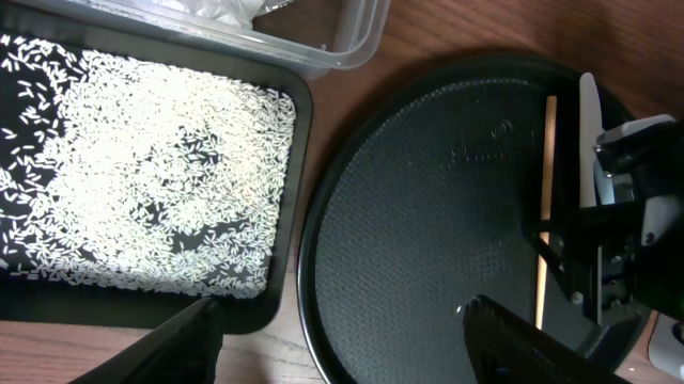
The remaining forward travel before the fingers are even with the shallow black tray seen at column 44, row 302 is 10.9 cm.
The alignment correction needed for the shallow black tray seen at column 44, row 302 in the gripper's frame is 20.8 cm to the left and 10.1 cm down.
